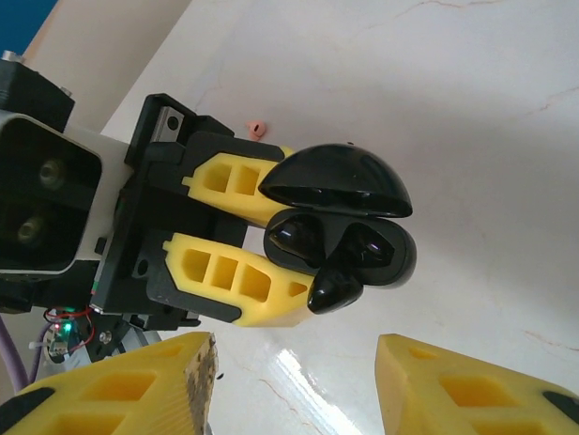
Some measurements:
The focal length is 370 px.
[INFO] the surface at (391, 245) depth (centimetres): 10.6
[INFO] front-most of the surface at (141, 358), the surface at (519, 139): surface at (141, 358)
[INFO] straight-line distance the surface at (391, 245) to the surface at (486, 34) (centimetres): 27.1
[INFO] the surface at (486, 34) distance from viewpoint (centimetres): 29.0
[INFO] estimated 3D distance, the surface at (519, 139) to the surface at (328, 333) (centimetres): 19.2
